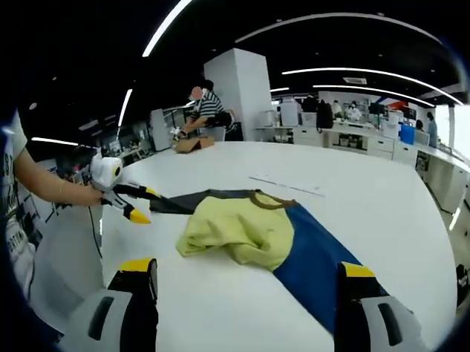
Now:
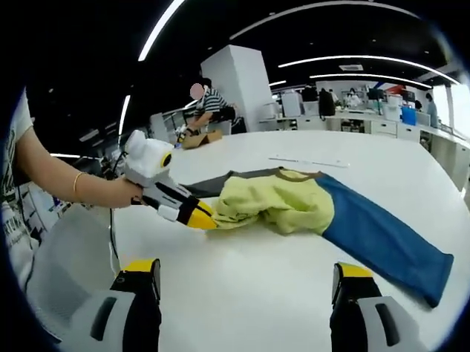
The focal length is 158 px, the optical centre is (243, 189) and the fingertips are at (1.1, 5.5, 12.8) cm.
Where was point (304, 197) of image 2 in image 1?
[262, 232]
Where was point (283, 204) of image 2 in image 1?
[241, 238]
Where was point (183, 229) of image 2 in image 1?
[157, 245]
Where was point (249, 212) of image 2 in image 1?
[210, 241]
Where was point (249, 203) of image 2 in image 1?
[212, 232]
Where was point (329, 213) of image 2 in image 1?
[283, 252]
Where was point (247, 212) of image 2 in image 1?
[208, 240]
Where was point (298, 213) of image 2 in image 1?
[252, 249]
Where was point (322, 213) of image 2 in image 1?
[275, 253]
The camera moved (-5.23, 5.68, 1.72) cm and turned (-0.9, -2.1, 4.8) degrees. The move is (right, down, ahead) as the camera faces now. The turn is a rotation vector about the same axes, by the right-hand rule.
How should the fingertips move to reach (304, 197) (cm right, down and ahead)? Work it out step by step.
Match in image 1: (262, 232)
Lens distortion: too large to triangulate
Estimated depth ≈ 25.2 cm
Right of the camera ≈ 10.3 cm
Down from the camera ≈ 1.3 cm
From the fingertips = (right, down, depth) - fingertips = (10.3, 1.3, 25.2) - (1.1, 5.5, 12.8) = (9.2, -4.2, 12.4) cm
Between the fingers? no
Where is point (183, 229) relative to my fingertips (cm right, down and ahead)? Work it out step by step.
Match in image 1: (157, 245)
Lens distortion: too large to triangulate
Estimated depth ≈ 29.7 cm
Right of the camera ≈ -12.2 cm
Down from the camera ≈ 8.3 cm
From the fingertips = (right, down, depth) - fingertips = (-12.2, 8.3, 29.7) - (1.1, 5.5, 12.8) = (-13.3, 2.8, 16.9) cm
Between the fingers? no
